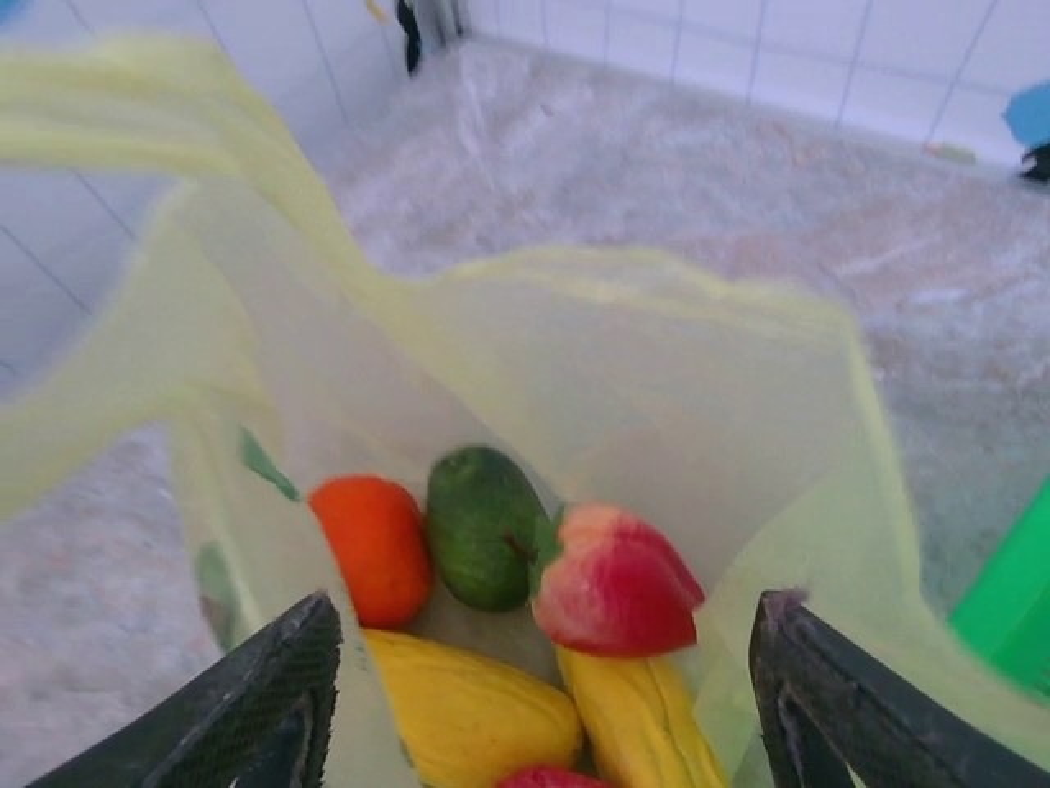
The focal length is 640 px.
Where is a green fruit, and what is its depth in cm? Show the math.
Position in the image: (478, 527)
Opposite edges: (466, 604), (495, 451)
Span in the image = √((495 - 466)² + (604 - 451)²) = 156 px
Real span ≈ 7.1 cm
Depth = focal length × real span / span in the image = 640 × 7.1 / 156 = 29.1 cm
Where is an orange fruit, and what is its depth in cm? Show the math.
Position in the image: (374, 545)
Opposite edges: (350, 475), (412, 618)
Span in the image = √((412 - 350)² + (618 - 475)²) = 156 px
Real span ≈ 7.4 cm
Depth = focal length × real span / span in the image = 640 × 7.4 / 156 = 30.4 cm
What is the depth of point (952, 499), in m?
0.32
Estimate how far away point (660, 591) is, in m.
0.24
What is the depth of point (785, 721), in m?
0.08
